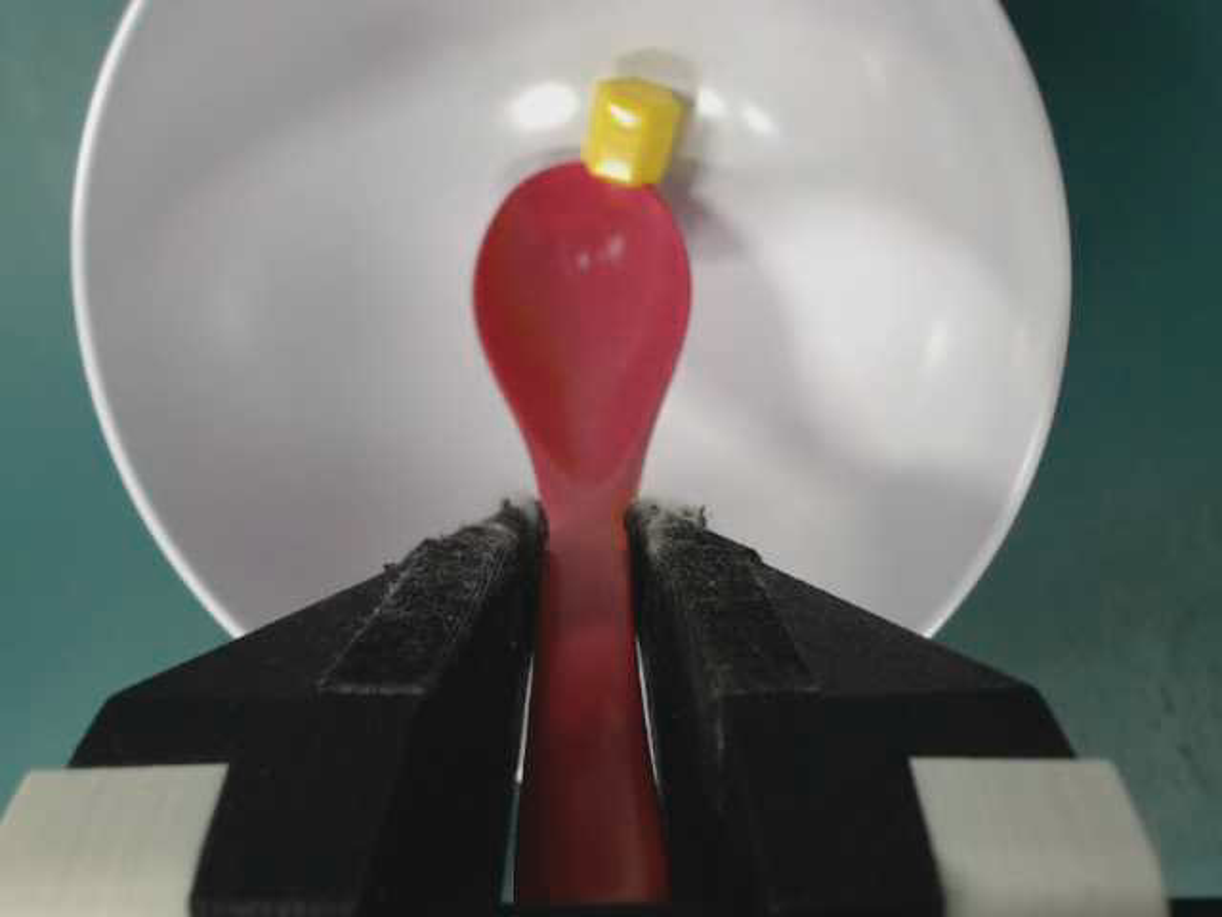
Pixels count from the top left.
1.3 inches of clearance, enough for the block? Reply YES or NO. Answer: YES
